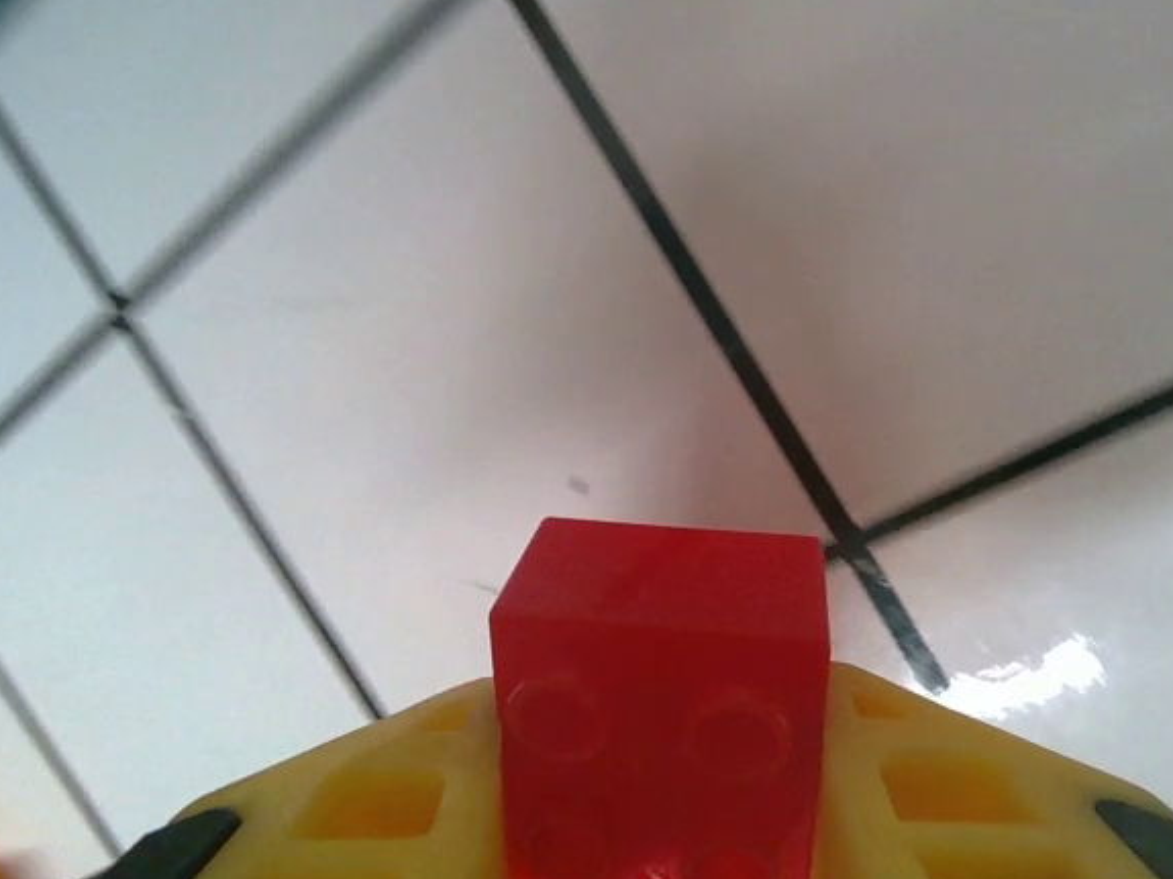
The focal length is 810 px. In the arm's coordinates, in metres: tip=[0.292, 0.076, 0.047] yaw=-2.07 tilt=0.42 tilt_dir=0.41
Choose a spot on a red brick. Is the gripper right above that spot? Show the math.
Red brick: at (659, 631)
Going straight down, the gripper lands at: (732, 594)
Gap right in the picture: about 0.010 m, after correcting for the viewing angle (in raw pixels, the point is left of the landing spot)
Gap up in the picture: about 0.027 m, after correcting for the viewing angle (in raw pixels, the point is below the landing spot)
Picture right, in the arm's axes = (cos(yaw), sin(yaw)) = (cos(-2.07), sin(-2.07)) = (-0.479, -0.878)
Picture up, in the arm's axes = (-sin(yaw), cos(yaw)) = (0.878, -0.479)
Move = gap right * picture right + gap up * picture up = 0.010 * (-0.479, -0.878) + 0.027 * (0.878, -0.479) = (0.019, -0.022) m
Target = tip + move = (0.292, 0.076) + (0.019, -0.022) = (0.311, 0.054) m
Length of the move = sqrt(0.019^2 + (-0.022)^2) = 0.029 m
Lined up (within 0.02 m)? 0.029 >= 0.02, so no
